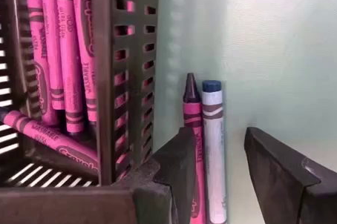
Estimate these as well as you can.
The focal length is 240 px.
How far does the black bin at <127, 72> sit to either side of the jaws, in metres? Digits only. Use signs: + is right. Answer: -0.035
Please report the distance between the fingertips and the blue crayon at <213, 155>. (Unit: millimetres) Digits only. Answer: 8
